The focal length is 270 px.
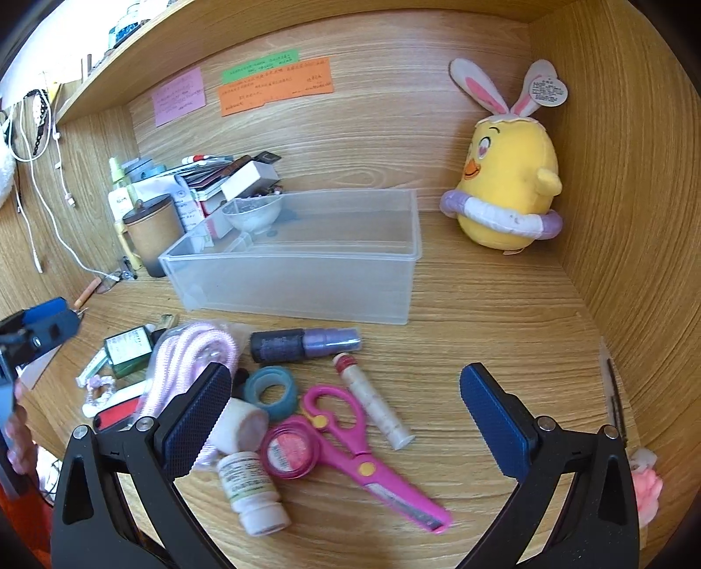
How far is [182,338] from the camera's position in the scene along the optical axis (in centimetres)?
19.5

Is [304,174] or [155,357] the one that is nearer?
[155,357]

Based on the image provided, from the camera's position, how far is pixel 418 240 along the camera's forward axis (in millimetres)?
204

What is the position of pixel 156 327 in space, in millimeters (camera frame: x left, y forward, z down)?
(218, 255, 42)

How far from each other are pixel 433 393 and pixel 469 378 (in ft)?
0.300

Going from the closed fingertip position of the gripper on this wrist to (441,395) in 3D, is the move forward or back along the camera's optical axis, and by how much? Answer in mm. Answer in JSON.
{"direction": "forward", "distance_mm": 47}

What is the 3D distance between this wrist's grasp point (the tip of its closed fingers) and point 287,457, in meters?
0.071

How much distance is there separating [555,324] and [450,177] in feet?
0.934

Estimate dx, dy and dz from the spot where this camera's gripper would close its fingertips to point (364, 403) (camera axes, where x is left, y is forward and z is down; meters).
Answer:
(-0.012, 0.040, 0.039)

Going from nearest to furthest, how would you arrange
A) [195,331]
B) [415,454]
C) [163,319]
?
1. [415,454]
2. [195,331]
3. [163,319]

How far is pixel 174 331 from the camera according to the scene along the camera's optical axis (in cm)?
20.1

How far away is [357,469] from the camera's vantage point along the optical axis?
135 mm

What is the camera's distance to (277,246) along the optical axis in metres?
0.381

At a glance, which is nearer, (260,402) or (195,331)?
(260,402)

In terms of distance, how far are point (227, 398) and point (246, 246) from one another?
0.321 metres

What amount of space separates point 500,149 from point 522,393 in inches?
9.65

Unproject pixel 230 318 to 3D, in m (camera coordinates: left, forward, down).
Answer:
(0.123, 0.272, 0.030)

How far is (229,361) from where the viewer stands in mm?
184

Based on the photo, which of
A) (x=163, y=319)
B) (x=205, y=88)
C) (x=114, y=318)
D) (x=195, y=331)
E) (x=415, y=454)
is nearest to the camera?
(x=415, y=454)

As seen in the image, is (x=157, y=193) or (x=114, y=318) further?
(x=157, y=193)

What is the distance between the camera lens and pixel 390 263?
0.643 feet

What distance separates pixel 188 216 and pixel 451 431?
0.467 m

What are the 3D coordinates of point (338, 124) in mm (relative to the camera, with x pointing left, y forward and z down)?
(11, 371, -262)

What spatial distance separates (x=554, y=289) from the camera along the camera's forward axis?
244 millimetres

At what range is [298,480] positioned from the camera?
137 mm

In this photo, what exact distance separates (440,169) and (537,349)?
313mm

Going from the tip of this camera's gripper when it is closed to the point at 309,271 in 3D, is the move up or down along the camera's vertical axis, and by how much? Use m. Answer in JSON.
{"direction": "up", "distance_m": 0.052}
